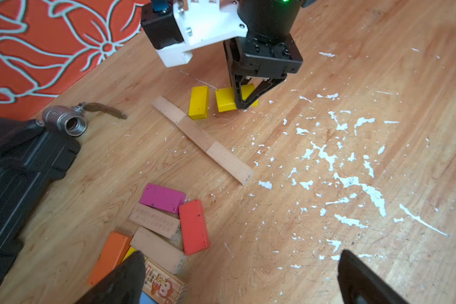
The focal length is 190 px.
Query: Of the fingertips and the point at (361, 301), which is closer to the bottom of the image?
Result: The point at (361, 301)
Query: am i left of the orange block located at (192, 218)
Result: No
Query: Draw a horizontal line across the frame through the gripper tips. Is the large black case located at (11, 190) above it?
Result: Yes
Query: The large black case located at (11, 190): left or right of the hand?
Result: left
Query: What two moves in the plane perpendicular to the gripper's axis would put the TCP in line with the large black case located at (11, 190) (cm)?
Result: left: 33.8 / down: 9.0
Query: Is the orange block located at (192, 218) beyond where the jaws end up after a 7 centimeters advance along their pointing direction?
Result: Yes
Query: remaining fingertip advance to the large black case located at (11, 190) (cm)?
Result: 16.8
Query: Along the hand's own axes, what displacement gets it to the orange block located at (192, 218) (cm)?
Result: left: 6.5 / down: 10.5 / forward: 13.1
